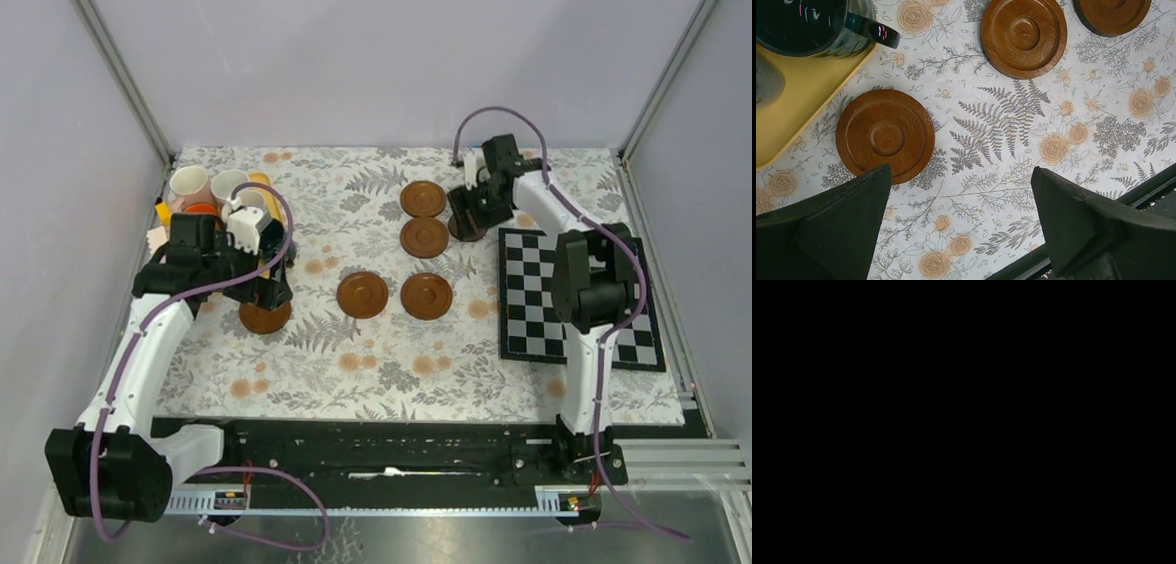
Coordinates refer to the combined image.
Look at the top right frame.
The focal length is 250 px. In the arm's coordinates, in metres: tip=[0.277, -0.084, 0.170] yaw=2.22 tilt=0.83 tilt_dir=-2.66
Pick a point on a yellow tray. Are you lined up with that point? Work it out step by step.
Yellow tray: at (770, 129)
Where the gripper would land if it went straight down: (940, 151)
Gap right in the picture ≈ -0.185 m
Gap up in the picture ≈ 0.026 m
Picture right, in the arm's axes = (cos(yaw), sin(yaw)) = (cos(2.22), sin(2.22)) = (-0.605, 0.797)
Picture up, in the arm's axes = (-sin(yaw), cos(yaw)) = (-0.797, -0.605)
Move = gap right * picture right + gap up * picture up = -0.185 * (-0.605, 0.797) + 0.026 * (-0.797, -0.605) = (0.091, -0.163) m
New position = tip + move = (0.277, -0.084) + (0.091, -0.163) = (0.368, -0.247) m
Length of the move = sqrt(0.091^2 + (-0.163)^2) = 0.187 m
Lined up (within 0.02 m)? 0.187 >= 0.02, so no
